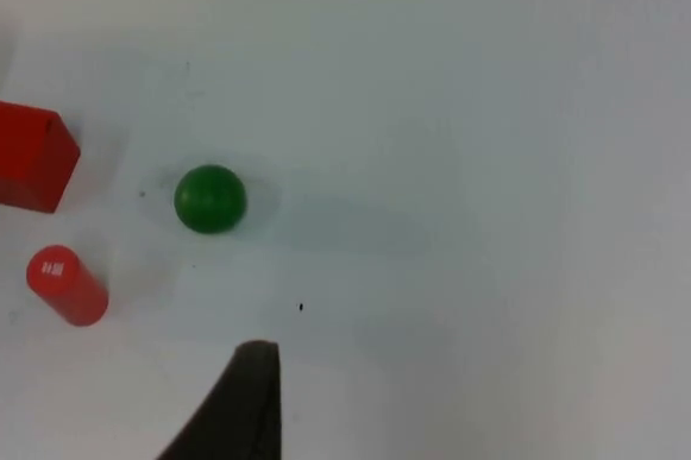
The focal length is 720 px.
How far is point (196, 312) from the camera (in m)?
0.44
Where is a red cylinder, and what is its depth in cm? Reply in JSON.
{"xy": [61, 278], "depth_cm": 38.9}
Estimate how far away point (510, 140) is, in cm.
49.1
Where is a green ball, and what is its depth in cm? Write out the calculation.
Location: (211, 195)
Endpoints: (174, 199), (246, 199)
Apparent span = 246 - 174 = 72 px
Actual span ≈ 4.4 cm
Distance from the camera = focal length · actual span / apparent span = 720 · 4.4 / 72 = 44.0 cm
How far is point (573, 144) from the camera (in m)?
0.49
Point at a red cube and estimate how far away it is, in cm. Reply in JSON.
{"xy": [18, 156], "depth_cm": 43.7}
